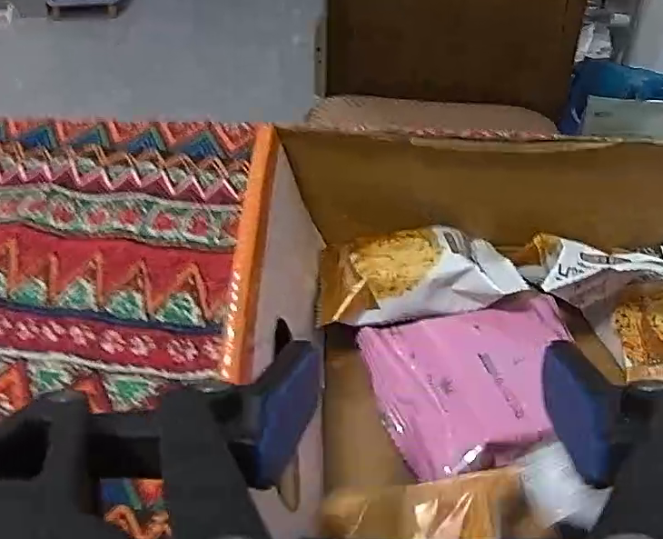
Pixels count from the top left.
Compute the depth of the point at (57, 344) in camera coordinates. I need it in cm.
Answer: 27.0 centimetres, roughly.
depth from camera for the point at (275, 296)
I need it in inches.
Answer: Close to 8.8 inches.
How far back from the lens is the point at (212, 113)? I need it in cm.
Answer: Its depth is about 185.6 centimetres.
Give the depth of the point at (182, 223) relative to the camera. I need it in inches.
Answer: I'd estimate 13.0 inches.
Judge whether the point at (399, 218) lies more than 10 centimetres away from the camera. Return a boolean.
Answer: True
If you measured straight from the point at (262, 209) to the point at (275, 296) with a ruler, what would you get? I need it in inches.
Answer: Estimated: 1.2 inches.
